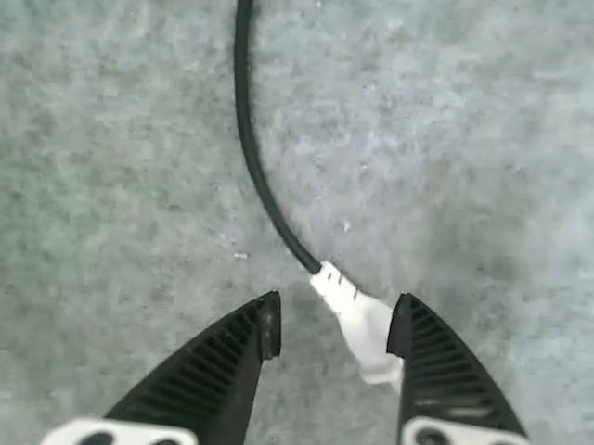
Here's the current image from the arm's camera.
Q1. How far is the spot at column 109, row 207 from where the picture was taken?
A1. 5.1 inches

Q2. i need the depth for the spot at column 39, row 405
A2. 6.6 inches

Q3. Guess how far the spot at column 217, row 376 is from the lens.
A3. 3.5 inches

